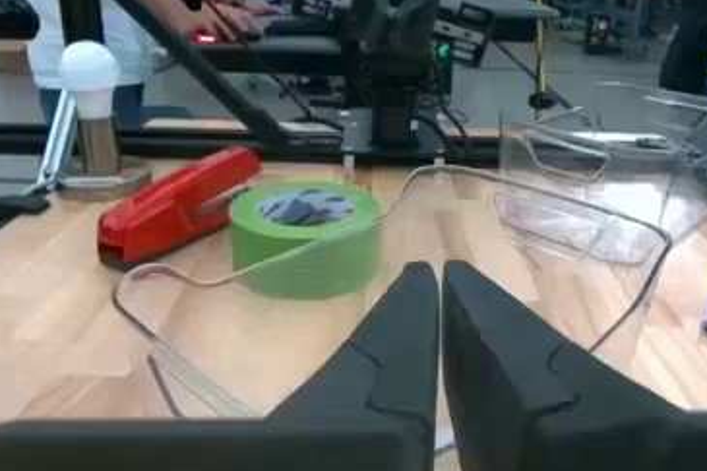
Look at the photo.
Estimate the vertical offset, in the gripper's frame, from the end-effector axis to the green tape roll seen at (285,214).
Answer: down: 14.6 cm
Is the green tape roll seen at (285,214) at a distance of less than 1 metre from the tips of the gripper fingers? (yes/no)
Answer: yes
